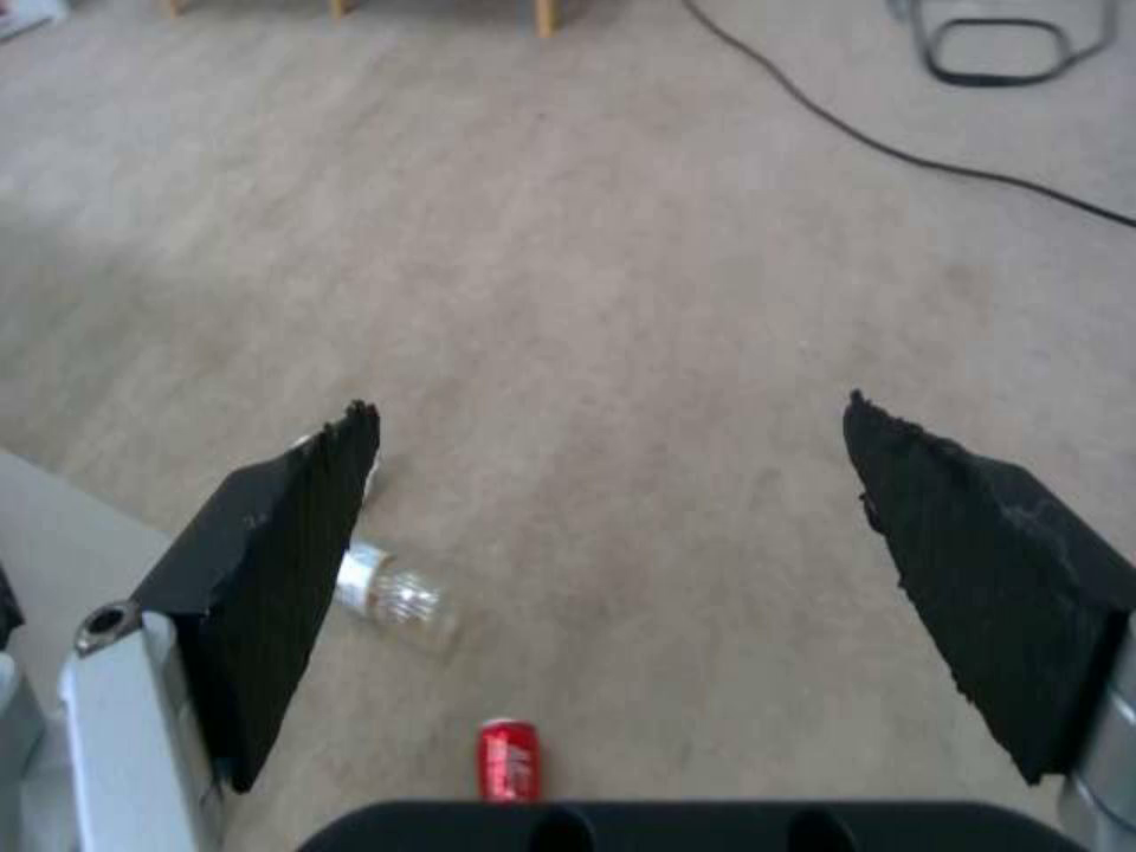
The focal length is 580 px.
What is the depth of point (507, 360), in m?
0.763
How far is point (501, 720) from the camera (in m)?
0.478
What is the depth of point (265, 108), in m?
1.345
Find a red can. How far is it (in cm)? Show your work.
Position in the image: (507, 743)
Edge pixels: (478, 761), (539, 761)
Span in pixels = 539 - 478 = 61 px
Physical span: about 4.9 cm
Distance = focal length * physical span / span in pixels = 580 * 4.9 / 61 = 46.6 cm
